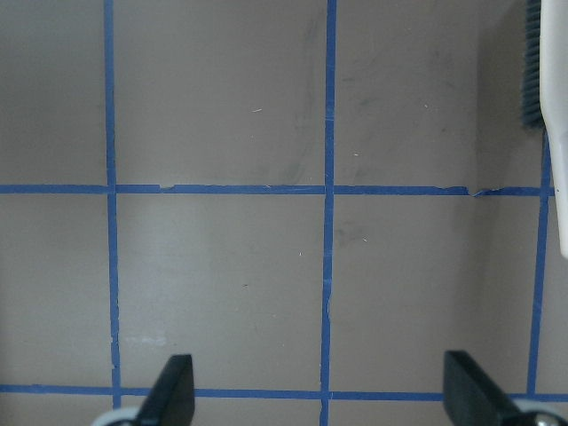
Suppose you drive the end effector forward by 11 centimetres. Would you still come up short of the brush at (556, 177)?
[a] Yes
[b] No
[a]
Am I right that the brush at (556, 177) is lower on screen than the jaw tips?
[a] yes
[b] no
[b]
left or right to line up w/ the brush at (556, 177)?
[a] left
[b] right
[b]
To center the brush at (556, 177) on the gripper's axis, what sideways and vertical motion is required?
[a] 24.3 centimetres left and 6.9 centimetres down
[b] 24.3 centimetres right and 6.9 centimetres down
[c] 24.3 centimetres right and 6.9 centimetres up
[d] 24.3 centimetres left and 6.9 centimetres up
[c]
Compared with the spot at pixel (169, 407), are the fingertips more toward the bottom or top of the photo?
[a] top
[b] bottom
[a]
